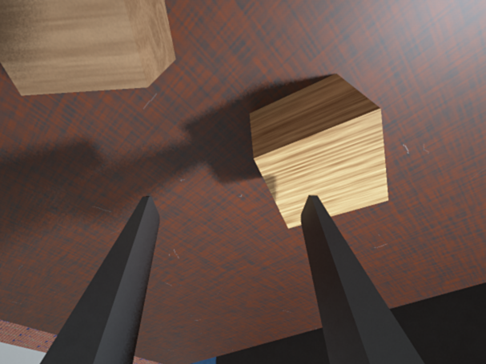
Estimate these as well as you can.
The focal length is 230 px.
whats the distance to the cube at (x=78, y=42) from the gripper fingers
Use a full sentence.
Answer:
From the fingertips, the distance to the cube at (x=78, y=42) comes to 7.5 centimetres.
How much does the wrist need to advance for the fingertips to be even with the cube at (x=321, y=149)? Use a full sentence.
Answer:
Counting only the direction the gripper points, the cube at (x=321, y=149) is ahead of the jaw tips by 1.6 centimetres.
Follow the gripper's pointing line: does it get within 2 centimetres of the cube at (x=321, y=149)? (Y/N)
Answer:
N
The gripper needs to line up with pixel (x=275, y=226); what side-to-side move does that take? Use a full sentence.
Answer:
The off-center distance of pixel (x=275, y=226) from the gripper centerline is 3.8 centimetres right.
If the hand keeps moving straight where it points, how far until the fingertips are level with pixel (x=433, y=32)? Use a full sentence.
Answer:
Ignoring sideways offset, pixel (x=433, y=32) is ahead of the fingertips along the gripper's pointing direction by 6.8 centimetres.
